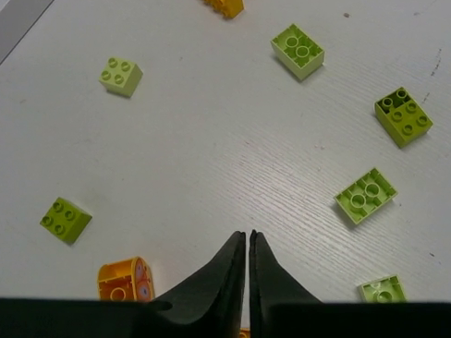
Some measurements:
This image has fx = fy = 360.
Query: If the camera image were flipped horizontally, on which side of the lime green lego @ (297, 51) would the orange-yellow lego @ (125, 280) appear, right or left?
Result: Right.
Query: Counting objects from the left edge of the photo, would the orange-yellow lego @ (125, 280) be counted before the lime green lego @ (297, 51)?
Result: Yes.
Query: If you crop this photo from the top edge downward, is the lime green lego @ (297, 51) the last of the two to be cut away, compared with the orange-yellow lego @ (125, 280)?
Result: No.
